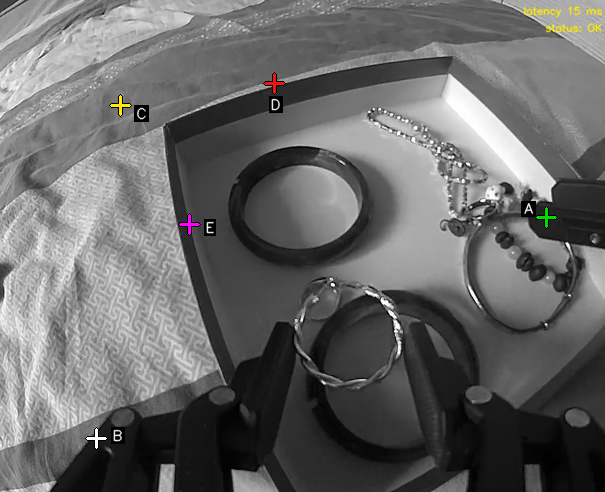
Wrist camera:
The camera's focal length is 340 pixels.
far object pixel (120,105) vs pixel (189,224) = pixel (120,105)
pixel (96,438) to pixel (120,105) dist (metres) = 0.289
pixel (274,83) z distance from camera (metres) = 0.245
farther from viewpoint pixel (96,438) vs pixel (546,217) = pixel (546,217)
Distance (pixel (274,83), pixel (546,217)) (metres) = 0.212
